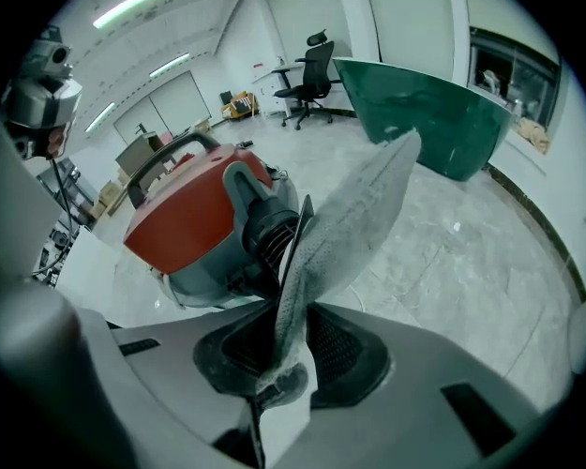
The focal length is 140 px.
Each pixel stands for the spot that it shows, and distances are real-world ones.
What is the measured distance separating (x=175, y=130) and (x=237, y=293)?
686.7 cm

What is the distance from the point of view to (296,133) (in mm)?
1335

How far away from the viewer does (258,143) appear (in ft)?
4.66

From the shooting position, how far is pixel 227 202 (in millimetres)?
123

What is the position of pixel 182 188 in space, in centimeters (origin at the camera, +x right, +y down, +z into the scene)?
(-9.3, -3.9, 9.8)

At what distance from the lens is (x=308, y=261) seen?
8.9 centimetres

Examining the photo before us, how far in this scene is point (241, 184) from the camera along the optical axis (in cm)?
10.8

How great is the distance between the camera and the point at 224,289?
157 mm

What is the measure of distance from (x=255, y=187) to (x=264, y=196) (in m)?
0.01

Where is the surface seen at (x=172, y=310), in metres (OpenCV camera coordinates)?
(-0.582, 0.365, 0.511)

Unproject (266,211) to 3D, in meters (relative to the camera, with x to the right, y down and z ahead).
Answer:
(-0.023, -0.020, 0.121)

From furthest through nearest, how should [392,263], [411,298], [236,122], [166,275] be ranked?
[236,122] → [392,263] → [411,298] → [166,275]

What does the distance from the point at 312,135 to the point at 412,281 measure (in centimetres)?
141.0

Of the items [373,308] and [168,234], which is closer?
[168,234]

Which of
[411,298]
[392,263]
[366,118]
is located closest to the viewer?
[411,298]

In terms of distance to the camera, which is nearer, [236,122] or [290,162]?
[290,162]

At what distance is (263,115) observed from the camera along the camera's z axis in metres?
2.44

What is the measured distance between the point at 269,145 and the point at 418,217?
1.38m

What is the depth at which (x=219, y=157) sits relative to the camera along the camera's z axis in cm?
12.2

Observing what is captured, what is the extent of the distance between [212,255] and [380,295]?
0.47m

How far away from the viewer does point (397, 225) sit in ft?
1.66

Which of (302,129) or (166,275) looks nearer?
(166,275)

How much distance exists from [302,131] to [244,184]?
64.04 inches
